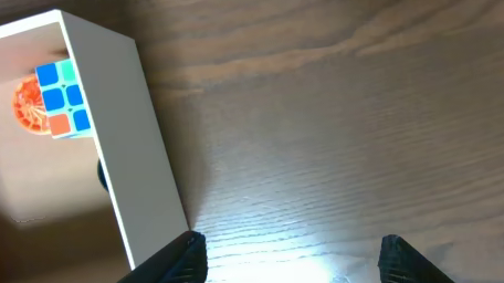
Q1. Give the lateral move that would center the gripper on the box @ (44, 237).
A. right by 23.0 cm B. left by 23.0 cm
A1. B. left by 23.0 cm

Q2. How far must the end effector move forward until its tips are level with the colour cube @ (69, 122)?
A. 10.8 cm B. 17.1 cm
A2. B. 17.1 cm

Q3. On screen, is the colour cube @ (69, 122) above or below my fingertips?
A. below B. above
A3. B. above

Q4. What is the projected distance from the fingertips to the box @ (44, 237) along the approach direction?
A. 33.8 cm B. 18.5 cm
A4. B. 18.5 cm

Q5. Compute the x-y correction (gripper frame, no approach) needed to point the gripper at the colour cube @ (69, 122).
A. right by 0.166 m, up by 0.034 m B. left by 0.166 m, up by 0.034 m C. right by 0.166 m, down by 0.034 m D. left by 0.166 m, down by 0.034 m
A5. D. left by 0.166 m, down by 0.034 m

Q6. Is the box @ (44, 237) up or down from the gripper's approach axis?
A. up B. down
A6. B. down

